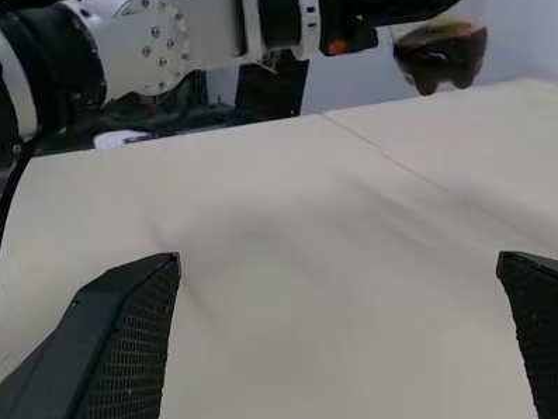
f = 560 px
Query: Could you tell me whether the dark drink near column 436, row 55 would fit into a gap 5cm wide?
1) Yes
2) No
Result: 2
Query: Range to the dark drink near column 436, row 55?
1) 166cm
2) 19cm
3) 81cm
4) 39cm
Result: 4
